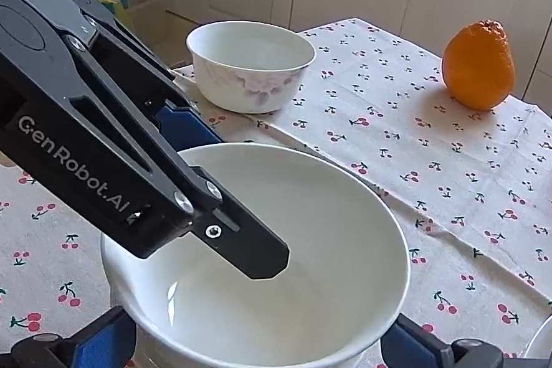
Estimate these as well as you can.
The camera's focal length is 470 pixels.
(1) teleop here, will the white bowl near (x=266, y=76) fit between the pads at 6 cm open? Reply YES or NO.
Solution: NO
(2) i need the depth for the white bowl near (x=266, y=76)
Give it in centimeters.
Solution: roughly 34.4 cm
